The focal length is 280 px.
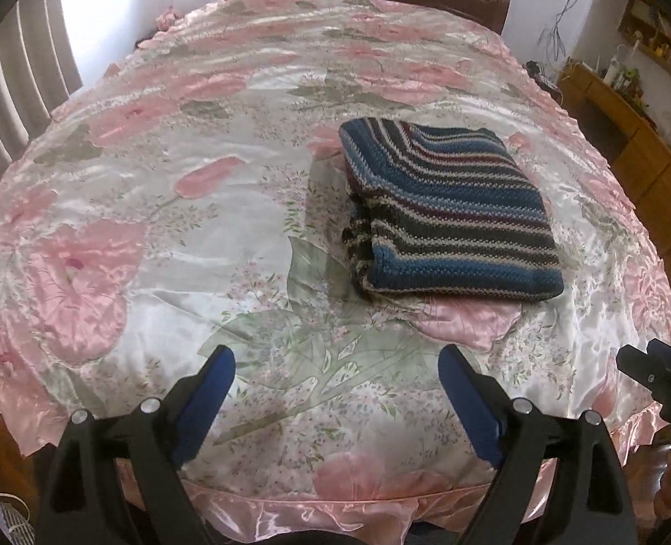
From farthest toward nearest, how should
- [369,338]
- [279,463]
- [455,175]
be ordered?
[455,175]
[369,338]
[279,463]

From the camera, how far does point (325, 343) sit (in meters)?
0.24

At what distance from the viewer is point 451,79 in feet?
2.01

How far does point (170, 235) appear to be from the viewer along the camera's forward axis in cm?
27.3

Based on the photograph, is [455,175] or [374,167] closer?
[374,167]

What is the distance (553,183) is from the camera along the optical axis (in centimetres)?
39.4

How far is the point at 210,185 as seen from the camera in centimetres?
32.1

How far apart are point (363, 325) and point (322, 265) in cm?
7.1

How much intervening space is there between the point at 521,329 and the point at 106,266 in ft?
1.52

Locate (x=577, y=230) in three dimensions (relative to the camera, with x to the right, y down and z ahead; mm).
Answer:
(404, -71, 339)

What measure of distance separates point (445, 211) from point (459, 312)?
0.337ft

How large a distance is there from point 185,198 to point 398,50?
2.761 ft

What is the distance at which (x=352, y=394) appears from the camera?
0.22 meters

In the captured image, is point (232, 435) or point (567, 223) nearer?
point (232, 435)

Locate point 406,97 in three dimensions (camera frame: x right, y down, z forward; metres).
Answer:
(0.155, -0.384, 0.521)

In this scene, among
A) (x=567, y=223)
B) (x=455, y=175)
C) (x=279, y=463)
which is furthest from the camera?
(x=567, y=223)

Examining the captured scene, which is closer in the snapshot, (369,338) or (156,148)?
(369,338)

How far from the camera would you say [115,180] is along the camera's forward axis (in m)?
0.30

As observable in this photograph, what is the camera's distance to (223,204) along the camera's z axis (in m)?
0.30

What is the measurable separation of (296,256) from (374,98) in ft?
1.43

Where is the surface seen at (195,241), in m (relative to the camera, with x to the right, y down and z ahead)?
(-0.148, -0.033, 0.273)

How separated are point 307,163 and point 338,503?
15.44 inches

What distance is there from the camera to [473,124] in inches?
19.18
